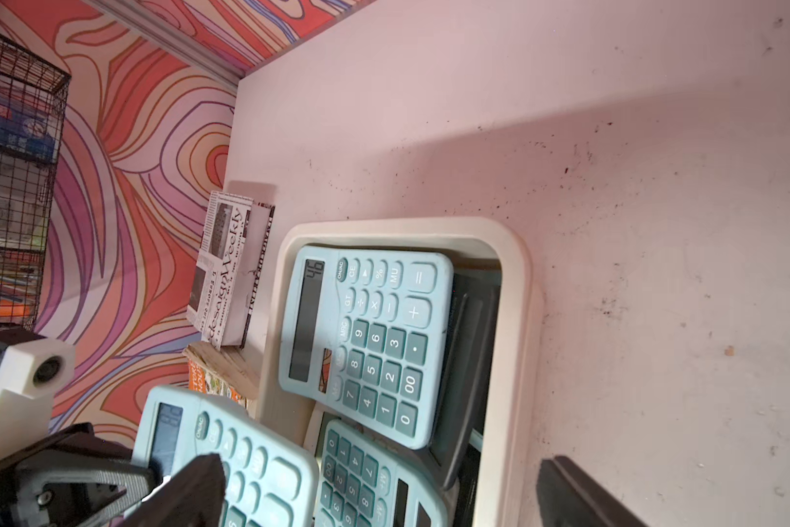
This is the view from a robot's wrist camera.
The storage box at (516, 352) sits 0.100 m from the gripper's fingertips.
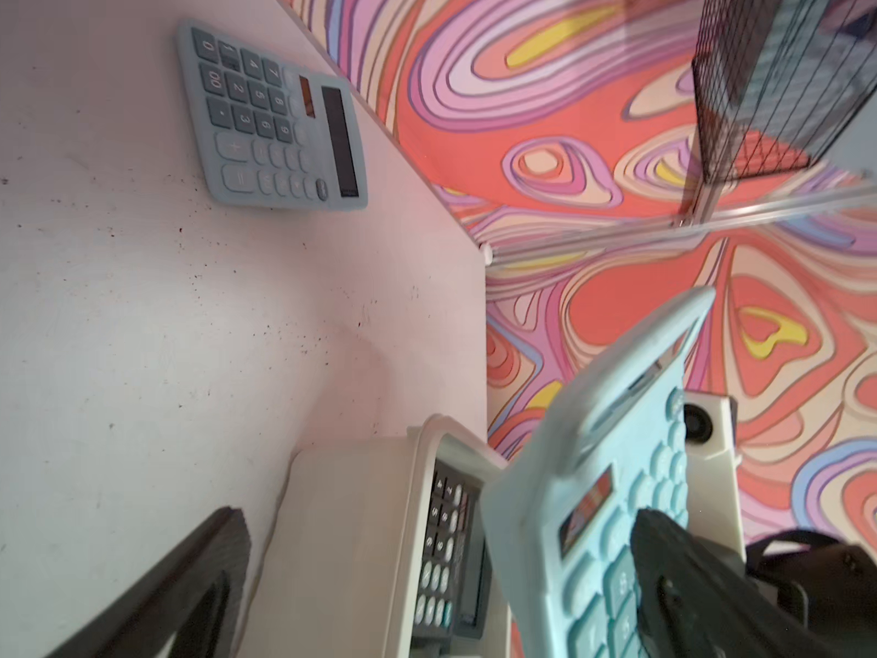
The grey-blue calculator at (272, 119) sits 0.332 m from the gripper's fingertips.
